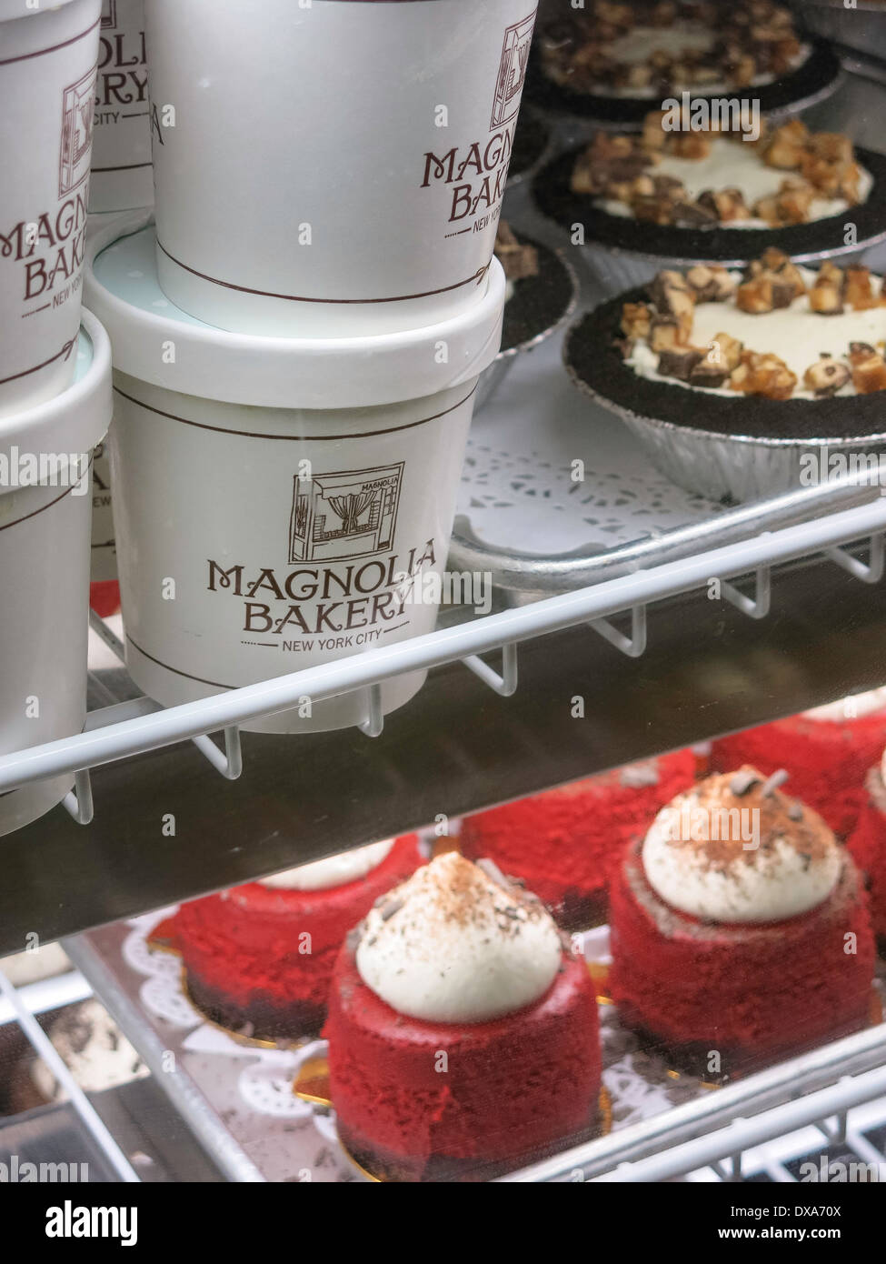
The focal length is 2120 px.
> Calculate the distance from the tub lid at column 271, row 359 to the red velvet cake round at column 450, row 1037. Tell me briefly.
Looks like 194 millimetres.
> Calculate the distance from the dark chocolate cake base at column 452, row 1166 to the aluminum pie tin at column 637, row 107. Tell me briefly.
Looks like 480 millimetres.
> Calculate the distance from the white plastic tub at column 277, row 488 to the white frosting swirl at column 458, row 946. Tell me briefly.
Looks like 155 millimetres.
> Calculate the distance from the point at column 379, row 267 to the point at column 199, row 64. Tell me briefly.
Looks like 57 millimetres.
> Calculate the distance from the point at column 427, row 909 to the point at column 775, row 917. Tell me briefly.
Looks like 101 millimetres.
